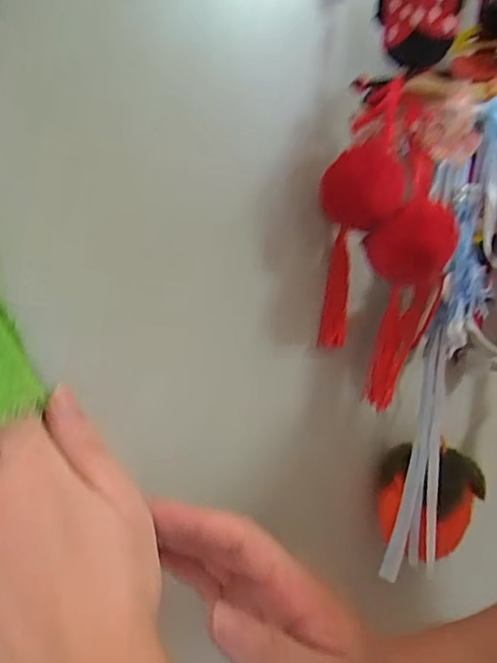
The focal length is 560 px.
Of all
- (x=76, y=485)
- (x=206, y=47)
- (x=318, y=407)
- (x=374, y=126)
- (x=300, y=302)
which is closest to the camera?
(x=76, y=485)

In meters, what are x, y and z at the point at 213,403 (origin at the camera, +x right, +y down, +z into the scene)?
(-0.026, 0.053, 0.412)

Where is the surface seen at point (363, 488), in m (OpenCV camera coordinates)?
(0.091, 0.124, 0.439)

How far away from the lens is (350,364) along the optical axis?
409 millimetres

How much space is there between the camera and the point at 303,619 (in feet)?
0.853

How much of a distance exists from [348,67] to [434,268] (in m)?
0.598

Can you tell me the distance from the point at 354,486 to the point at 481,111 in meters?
0.290

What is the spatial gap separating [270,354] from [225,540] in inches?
6.13

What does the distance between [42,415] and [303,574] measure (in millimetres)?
146

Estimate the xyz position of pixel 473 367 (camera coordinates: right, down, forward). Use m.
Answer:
(0.189, 0.030, 0.466)

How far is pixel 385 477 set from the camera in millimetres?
444

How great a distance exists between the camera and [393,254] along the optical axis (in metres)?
0.327

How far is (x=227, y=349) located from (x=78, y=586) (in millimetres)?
199

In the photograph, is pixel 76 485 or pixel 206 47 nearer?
pixel 76 485

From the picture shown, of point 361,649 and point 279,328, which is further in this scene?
point 279,328

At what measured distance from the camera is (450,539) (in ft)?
1.295

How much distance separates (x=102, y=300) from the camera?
1.182 ft

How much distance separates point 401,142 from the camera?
1.089 ft

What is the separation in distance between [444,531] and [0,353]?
12.54 inches

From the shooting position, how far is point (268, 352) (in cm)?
39.8

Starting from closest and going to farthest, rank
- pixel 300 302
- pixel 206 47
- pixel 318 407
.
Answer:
1. pixel 300 302
2. pixel 318 407
3. pixel 206 47

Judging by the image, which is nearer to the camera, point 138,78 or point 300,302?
point 300,302

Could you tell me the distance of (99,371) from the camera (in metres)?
0.388
